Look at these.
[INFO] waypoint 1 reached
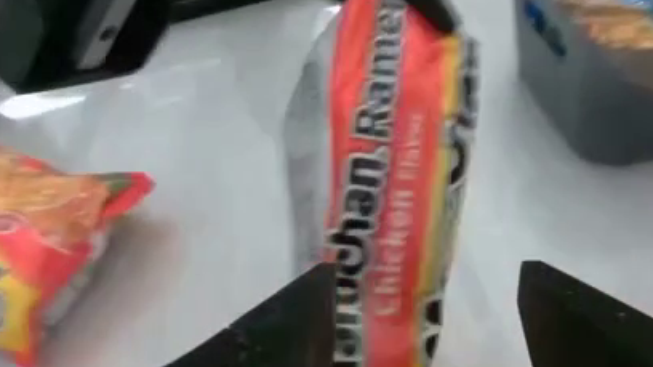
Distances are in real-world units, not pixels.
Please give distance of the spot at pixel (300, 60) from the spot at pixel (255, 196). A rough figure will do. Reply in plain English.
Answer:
It comes to 14 cm.
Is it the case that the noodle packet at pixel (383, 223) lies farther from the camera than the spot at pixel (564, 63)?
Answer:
No.
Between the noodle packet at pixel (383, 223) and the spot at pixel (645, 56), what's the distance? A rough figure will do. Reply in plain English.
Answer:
They're about 18 cm apart.
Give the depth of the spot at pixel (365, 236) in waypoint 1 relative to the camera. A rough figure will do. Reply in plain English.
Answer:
I'd estimate 12 cm.
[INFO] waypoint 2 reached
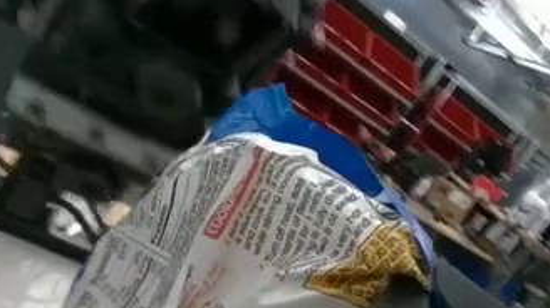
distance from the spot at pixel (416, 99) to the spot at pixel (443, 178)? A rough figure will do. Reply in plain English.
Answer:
Roughly 95 cm.
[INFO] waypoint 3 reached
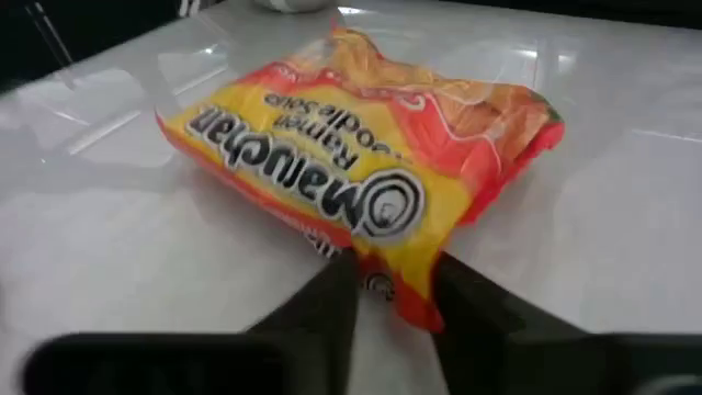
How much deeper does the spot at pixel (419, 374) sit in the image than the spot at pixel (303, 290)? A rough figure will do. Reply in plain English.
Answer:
The spot at pixel (419, 374) is farther by 2 cm.
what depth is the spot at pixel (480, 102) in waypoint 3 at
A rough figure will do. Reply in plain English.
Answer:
Around 12 cm.
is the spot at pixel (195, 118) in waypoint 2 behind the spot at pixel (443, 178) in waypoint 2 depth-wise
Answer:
No.
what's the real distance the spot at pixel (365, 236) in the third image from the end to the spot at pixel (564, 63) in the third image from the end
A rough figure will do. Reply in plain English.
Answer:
Roughly 20 cm.
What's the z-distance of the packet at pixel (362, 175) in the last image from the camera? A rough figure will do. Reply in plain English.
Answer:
Around 11 cm.
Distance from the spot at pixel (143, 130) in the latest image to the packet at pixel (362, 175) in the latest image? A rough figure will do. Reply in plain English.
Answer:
Just about 14 cm.
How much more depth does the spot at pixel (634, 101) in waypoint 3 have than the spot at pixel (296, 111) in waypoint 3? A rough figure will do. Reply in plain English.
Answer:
Looks like 6 cm.
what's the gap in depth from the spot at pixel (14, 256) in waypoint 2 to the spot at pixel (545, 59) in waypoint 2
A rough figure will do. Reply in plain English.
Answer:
The spot at pixel (545, 59) in waypoint 2 is 425 cm farther back.
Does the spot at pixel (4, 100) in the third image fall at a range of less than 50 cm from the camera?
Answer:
Yes.
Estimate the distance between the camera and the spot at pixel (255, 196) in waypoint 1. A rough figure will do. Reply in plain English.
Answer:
Depth: 32 cm.
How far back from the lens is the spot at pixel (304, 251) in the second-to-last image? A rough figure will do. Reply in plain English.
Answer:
It's roughly 11 cm from the lens.
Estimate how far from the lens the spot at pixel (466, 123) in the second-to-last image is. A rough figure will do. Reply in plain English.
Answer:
Around 447 cm.
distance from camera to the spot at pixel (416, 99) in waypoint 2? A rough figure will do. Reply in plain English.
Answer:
Depth: 433 cm.
